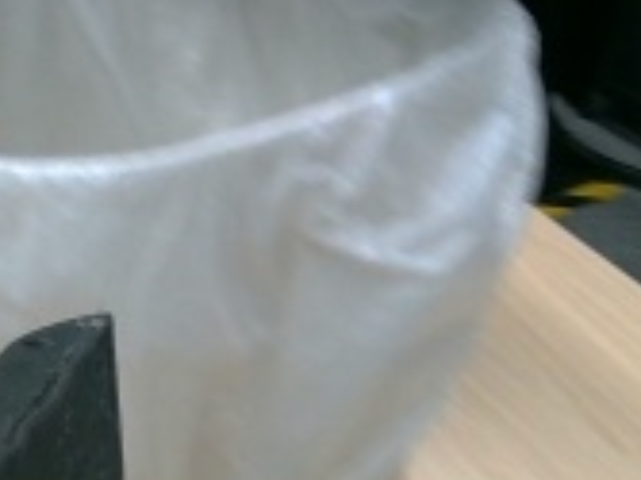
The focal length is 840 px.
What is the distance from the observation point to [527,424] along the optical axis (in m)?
0.45

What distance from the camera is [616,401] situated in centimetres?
46.1

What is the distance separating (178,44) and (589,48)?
1522 mm

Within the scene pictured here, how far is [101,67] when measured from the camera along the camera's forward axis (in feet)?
1.18

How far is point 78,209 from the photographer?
0.644 ft

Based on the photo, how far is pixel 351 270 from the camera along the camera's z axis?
23.5 cm

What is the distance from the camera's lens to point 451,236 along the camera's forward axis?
9.59 inches

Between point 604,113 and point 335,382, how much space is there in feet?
5.61

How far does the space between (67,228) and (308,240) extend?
6.3cm

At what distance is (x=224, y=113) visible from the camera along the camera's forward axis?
0.40 metres

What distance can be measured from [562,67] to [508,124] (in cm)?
156.6

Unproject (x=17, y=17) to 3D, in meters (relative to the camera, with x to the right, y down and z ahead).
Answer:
(-0.118, -0.086, 0.333)

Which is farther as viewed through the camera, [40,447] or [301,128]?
[301,128]

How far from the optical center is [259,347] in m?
0.24

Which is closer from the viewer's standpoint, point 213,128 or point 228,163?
point 228,163

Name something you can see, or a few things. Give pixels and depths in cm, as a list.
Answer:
- whole lined bin (155, 209): 20.1 cm

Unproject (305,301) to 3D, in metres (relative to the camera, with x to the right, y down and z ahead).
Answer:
(-0.004, 0.018, 0.238)

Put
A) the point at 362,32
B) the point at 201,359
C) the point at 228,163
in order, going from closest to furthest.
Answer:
1. the point at 228,163
2. the point at 201,359
3. the point at 362,32
